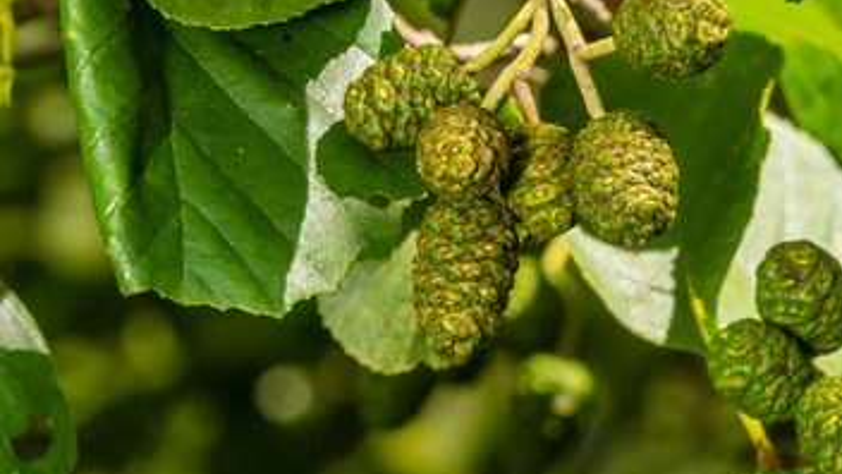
the green leaf seen at (206, 113) ↔ the green alder cone seen at (462, 274) distance (centimeters) = 4
distance between the surface at (484, 192) and the cluster of alder cones seen at (527, 163) (centimeters) = 1
the cluster of alder cones seen at (527, 163) depth (from camera) (centimeters) = 25
the green alder cone seen at (462, 274) observed depth (centimeters) = 24
distance from camera to the green leaf seen at (206, 113) (centimeters) = 25
